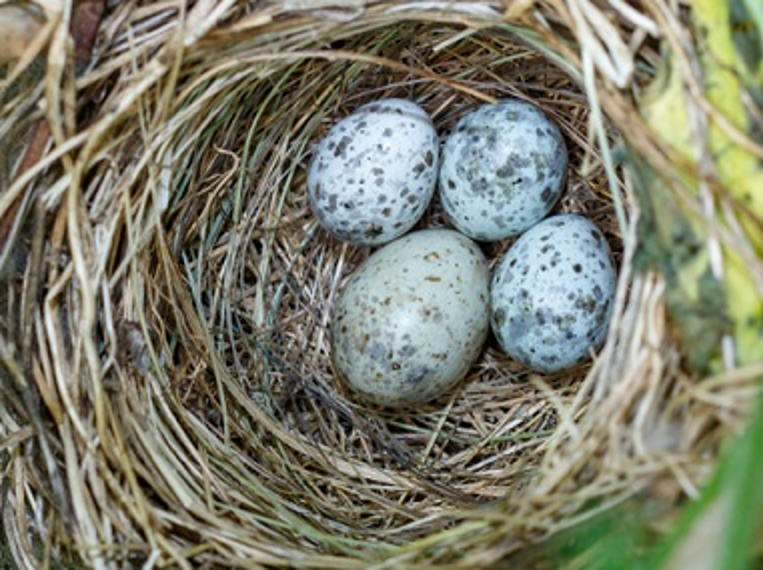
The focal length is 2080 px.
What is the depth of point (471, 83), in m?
0.296
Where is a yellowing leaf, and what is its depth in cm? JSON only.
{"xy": [755, 97], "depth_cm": 21.6}
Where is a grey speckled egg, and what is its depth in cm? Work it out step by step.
Pixel: (411, 319)
Endpoints: (359, 397), (465, 239)
Size in pixels = √((465 - 359)² + (397 - 239)²) = 190 px
Physical size ≈ 2.6 cm
Depth = focal length · physical size / size in pixels = 2080 · 2.6 / 190 = 28.5 cm
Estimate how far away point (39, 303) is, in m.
0.250
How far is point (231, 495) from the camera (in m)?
0.260
